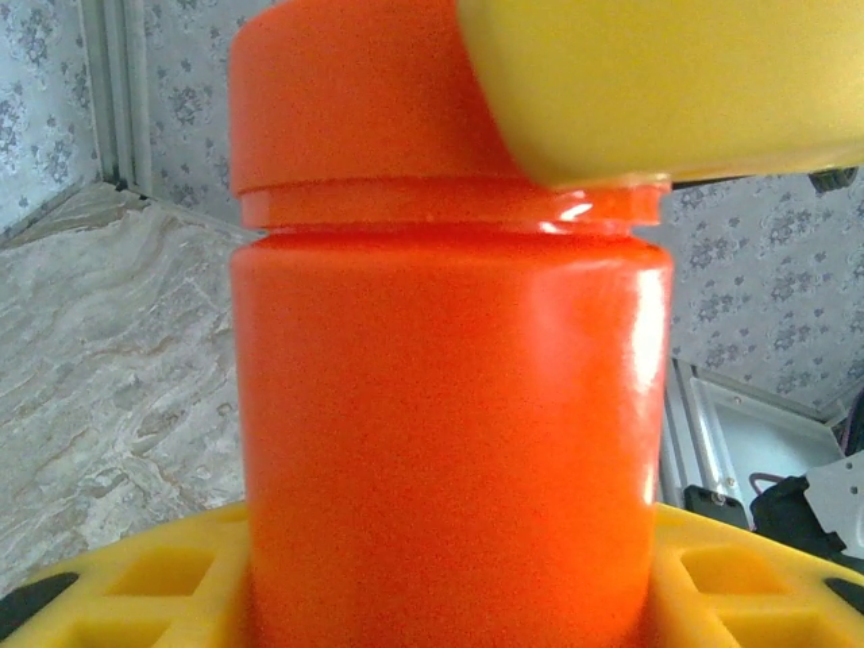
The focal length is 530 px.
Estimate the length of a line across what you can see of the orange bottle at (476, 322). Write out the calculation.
Real size ~ 4.6 cm
Edge pixels: (235, 324), (666, 322)
Apparent size = sqrt((666 - 235)**2 + (324 - 322)**2) = 431 px
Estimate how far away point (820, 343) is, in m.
0.692
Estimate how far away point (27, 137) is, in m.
0.513
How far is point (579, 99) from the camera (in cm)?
3.6
